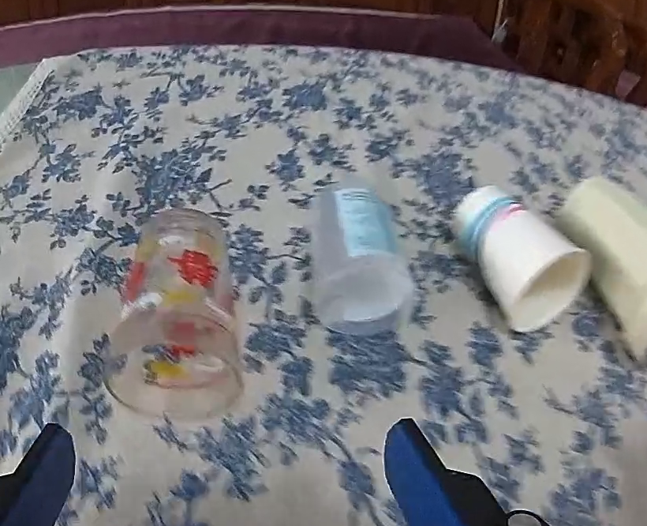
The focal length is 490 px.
A string stretched from the spot at (41, 312) to the spot at (375, 271) would measure 21 centimeters.
The camera is separated from the spot at (618, 169) by 52 centimeters.
Of the spot at (375, 271) and the spot at (291, 181), the one farther from the camera is the spot at (291, 181).
The spot at (90, 163) sits 38 centimeters from the camera.
With the spot at (135, 208) set to zero depth, the spot at (628, 137) sits at 25 centimeters.
